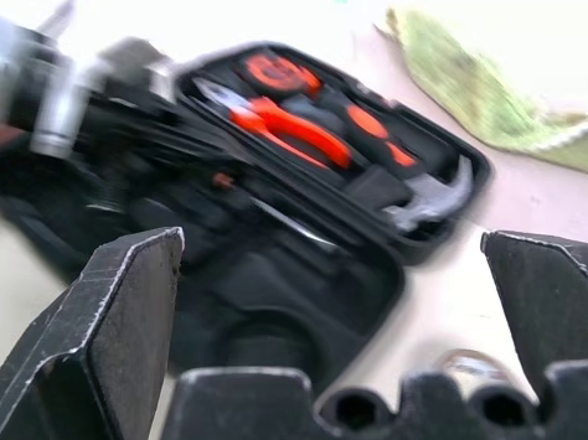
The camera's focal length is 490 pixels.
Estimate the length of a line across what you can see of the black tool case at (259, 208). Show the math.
Physical span ≈ 19.6 cm
Edges: (107, 92), (391, 308)
Span in the image = √((391 − 107)² + (308 − 92)²) = 357 px
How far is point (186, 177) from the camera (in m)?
0.285
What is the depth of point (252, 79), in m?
0.364
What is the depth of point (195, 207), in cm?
27.3
